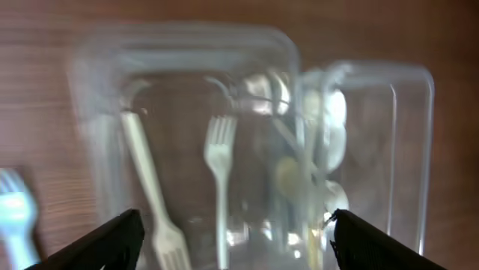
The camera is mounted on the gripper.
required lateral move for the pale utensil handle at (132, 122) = left
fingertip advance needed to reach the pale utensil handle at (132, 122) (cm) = 13.0
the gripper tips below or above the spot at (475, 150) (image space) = below
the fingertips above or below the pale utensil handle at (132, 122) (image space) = below
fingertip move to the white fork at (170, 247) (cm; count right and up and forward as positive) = -6.9, -13.5, 9.7
